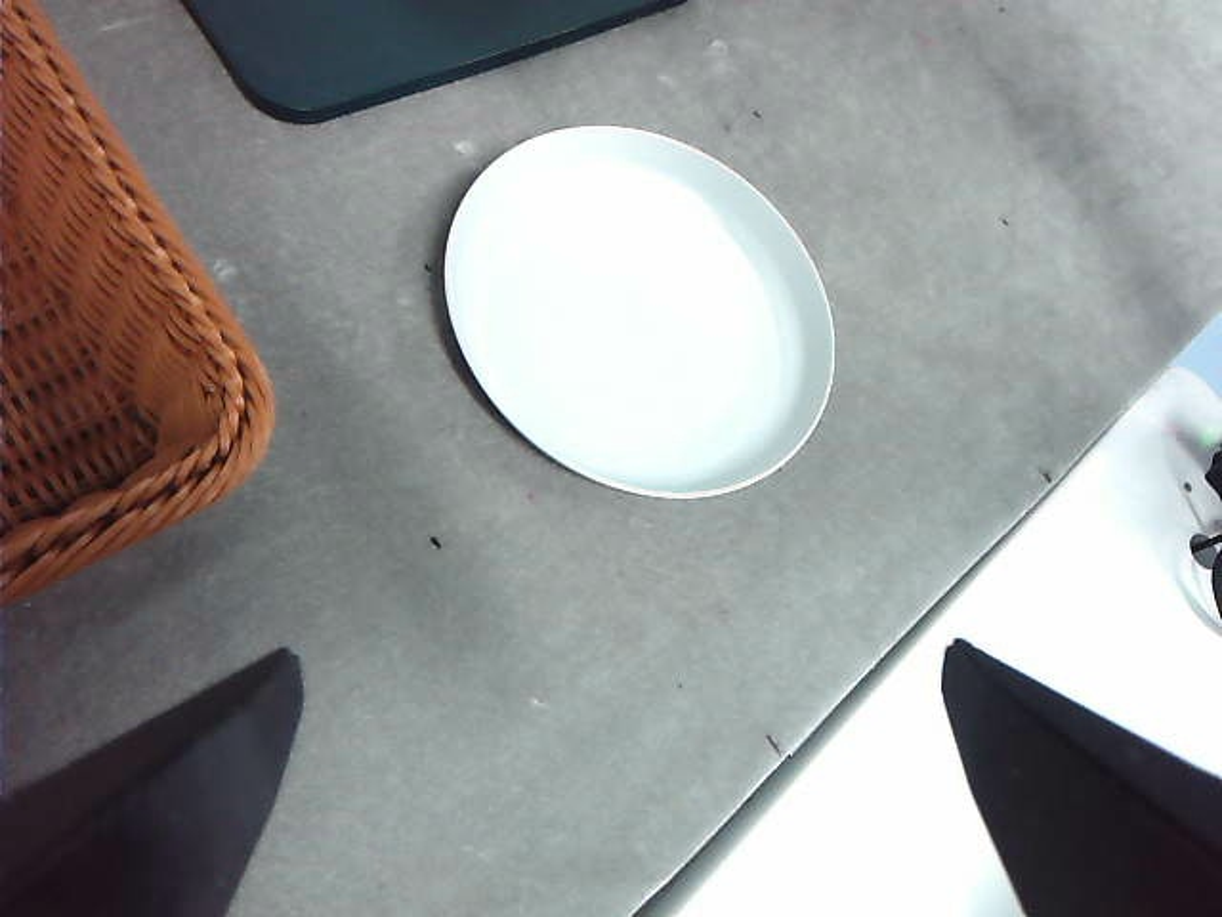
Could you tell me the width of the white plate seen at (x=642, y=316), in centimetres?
18.7 centimetres
